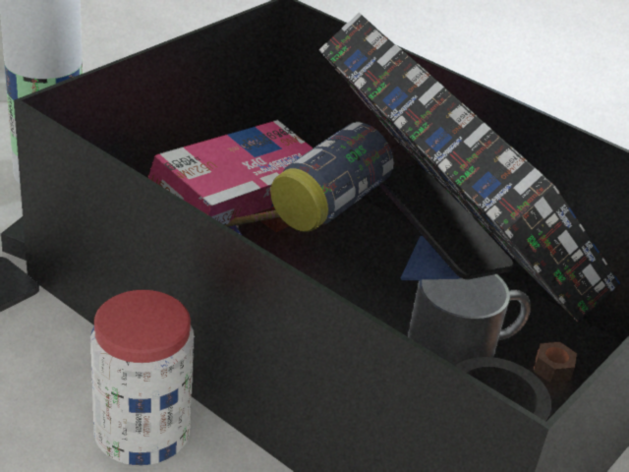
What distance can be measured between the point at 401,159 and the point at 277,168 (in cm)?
17.1

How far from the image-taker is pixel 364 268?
4.018 feet

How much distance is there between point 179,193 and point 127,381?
0.272 meters

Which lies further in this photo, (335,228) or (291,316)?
(335,228)

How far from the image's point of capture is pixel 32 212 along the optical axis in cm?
109.4

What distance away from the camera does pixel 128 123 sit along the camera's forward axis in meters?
1.166

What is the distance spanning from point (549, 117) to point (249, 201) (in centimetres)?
32.9

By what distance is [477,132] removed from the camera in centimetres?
87.2

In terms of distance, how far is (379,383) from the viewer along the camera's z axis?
845 millimetres

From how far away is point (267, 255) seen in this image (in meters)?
0.873

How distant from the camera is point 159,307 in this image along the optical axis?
0.925 metres

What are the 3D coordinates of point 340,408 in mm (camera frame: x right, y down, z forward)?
(22, 145, 891)

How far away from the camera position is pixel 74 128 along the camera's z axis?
110.4 cm

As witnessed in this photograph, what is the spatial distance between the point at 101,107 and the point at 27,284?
0.205 metres

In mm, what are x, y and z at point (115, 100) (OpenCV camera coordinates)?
(-212, -144, 1134)

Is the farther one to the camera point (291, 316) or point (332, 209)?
point (332, 209)

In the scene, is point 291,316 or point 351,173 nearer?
point 291,316
